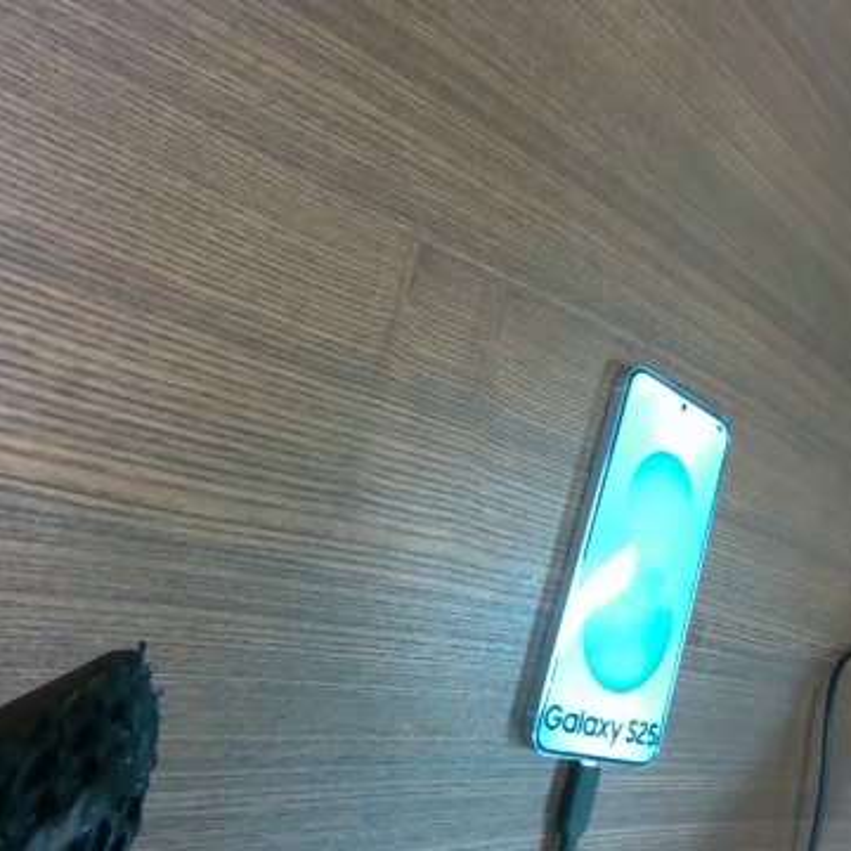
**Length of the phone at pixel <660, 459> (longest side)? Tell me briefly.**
close to 14.6 centimetres

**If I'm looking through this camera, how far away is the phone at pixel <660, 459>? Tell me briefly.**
Its depth is about 30.4 centimetres.

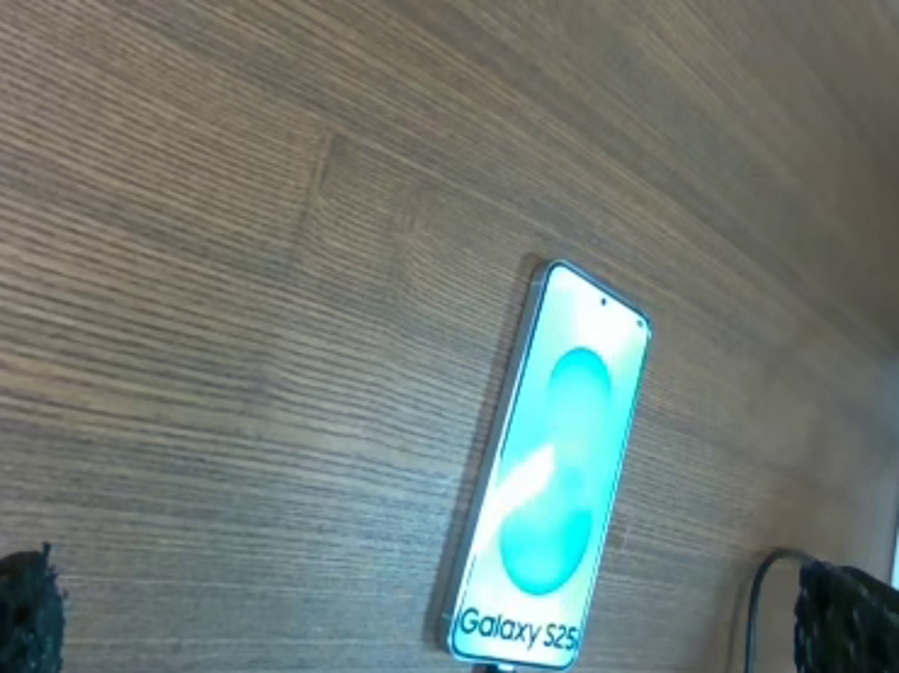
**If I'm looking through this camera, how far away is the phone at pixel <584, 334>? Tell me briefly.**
Its depth is about 30.7 centimetres.

